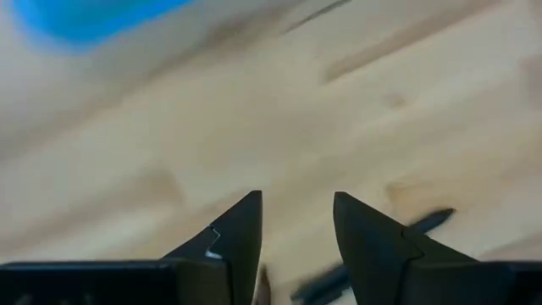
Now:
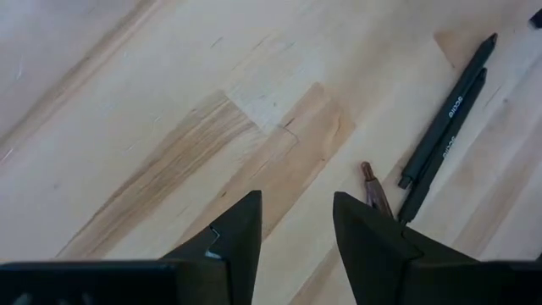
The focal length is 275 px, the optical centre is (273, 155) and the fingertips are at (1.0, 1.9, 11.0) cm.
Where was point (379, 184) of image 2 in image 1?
[270, 290]
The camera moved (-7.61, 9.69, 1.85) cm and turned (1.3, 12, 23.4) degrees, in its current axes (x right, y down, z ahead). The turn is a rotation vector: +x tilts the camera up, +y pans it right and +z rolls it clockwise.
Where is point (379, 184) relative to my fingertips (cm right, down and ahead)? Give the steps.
Match in image 1: (270, 290)
Lens distortion: small
With the camera's turn undone = (270, 290) rotated by (-1.3, -12, -23.4) degrees = (269, 300)
Disparity in y = 300 − 184 = 116 px
Pixels from centre = 300 − 155 = 145 px
Depth = (focal length × move down − pixels from centre × move ahead) / disparity = (275 × 9.69 − 145 × 1.85) / 116 = (2664.75 − 268.25) / 116 = 2396.5 / 116 = 20.7 cm
Right of the camera = (x − centre x) × depth / focal length = (379 − 273) × 20.7 / 275 = 8.0 cm
Down from the camera = (y − centre y) × depth / focal length = (184 − 155) × 20.7 / 275 = 2.2 cm
Offset = (right, down, depth) − fingertips = (8.0, 2.2, 20.7) − (1.0, 1.9, 11.0) = (7.0, 0.3, 9.7) cm
Between the fingers? no
